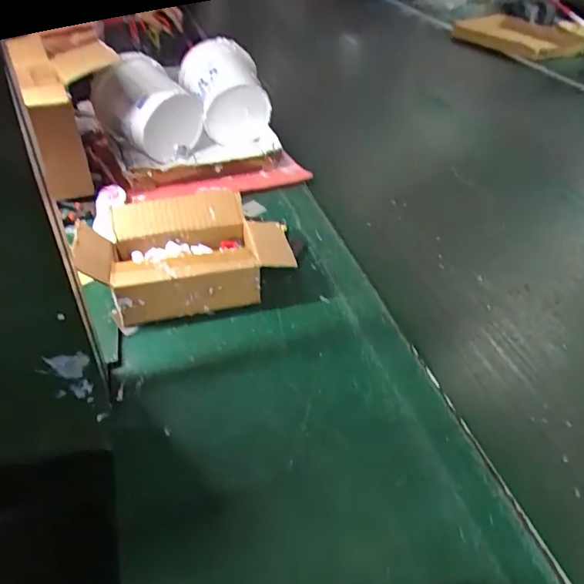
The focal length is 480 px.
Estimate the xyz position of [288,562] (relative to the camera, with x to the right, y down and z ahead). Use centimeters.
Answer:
(-0.2, 18.3, 32.2)

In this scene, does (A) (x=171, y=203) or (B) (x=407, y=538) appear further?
(A) (x=171, y=203)

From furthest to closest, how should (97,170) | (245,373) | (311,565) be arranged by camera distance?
(97,170)
(245,373)
(311,565)

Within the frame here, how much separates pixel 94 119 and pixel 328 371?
0.58 m

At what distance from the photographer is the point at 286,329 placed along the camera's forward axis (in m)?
0.50

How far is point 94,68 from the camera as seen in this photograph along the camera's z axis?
2.289ft

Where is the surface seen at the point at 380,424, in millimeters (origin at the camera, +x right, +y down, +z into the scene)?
(75, 112, 402)

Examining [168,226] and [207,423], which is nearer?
[207,423]

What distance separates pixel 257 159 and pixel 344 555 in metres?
0.54

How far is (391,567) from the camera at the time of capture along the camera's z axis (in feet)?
1.06

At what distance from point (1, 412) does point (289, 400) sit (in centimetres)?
22.7

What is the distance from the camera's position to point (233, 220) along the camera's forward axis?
539mm

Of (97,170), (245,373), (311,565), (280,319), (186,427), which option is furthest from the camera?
(97,170)

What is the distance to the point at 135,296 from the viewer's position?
0.46 meters

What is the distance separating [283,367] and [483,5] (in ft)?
5.93

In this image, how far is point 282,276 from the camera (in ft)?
1.85

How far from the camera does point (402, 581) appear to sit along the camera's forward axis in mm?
317

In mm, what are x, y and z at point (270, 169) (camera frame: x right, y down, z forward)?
(-32, -187, 729)

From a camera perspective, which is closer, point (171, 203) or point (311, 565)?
point (311, 565)

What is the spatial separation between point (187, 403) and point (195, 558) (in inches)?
5.19

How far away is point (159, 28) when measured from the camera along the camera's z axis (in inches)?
44.46

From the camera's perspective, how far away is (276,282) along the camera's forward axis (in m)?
0.56

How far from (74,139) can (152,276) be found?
0.765 feet
